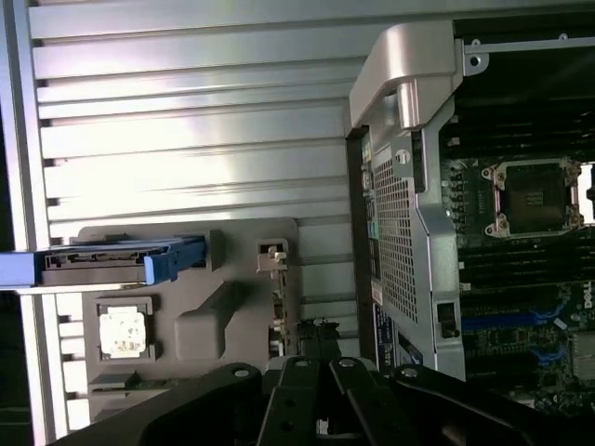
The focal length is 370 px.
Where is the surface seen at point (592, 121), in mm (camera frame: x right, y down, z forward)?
(282, -101, 345)

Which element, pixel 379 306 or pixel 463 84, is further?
pixel 379 306

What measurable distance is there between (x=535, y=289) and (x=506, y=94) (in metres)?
0.189

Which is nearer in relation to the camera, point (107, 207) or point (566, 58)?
point (566, 58)

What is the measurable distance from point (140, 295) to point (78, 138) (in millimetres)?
170

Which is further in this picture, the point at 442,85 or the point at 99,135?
the point at 99,135

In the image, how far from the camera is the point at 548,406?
0.360 metres

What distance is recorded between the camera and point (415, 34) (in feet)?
0.652

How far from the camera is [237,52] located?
1.189 feet

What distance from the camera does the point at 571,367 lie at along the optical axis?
1.179 feet

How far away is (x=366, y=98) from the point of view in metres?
0.253

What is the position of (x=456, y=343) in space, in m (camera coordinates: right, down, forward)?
(0.090, 0.065, 0.205)

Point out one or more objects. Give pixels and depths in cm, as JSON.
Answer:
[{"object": "tray", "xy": [196, 252], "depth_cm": 30.1}, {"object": "gpu", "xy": [276, 308], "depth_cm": 29.7}]

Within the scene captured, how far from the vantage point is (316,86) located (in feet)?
1.193

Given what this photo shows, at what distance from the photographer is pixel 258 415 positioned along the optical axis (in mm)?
101

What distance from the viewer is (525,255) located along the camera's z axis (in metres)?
0.353

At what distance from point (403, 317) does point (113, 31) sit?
1.251 feet

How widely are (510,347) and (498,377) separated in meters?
0.032
